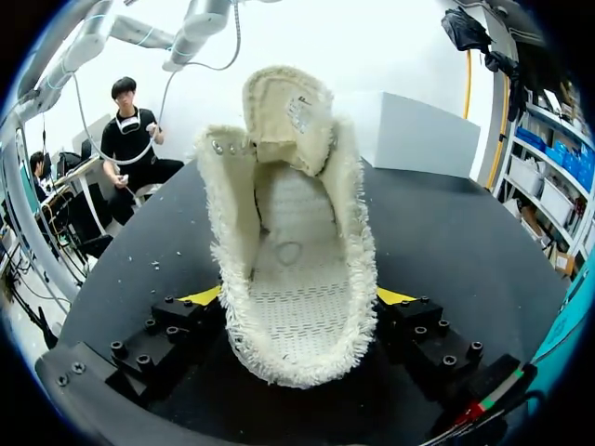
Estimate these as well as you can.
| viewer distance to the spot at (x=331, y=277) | 12.4 centimetres |
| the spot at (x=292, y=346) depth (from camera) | 8.5 centimetres |
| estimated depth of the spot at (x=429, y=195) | 25.1 centimetres |
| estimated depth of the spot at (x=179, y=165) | 109.0 centimetres |
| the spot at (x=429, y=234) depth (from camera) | 17.6 centimetres |
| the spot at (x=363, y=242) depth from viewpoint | 8.7 centimetres |
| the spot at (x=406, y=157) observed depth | 32.0 centimetres |
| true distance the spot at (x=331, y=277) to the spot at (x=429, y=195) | 23.1 centimetres |
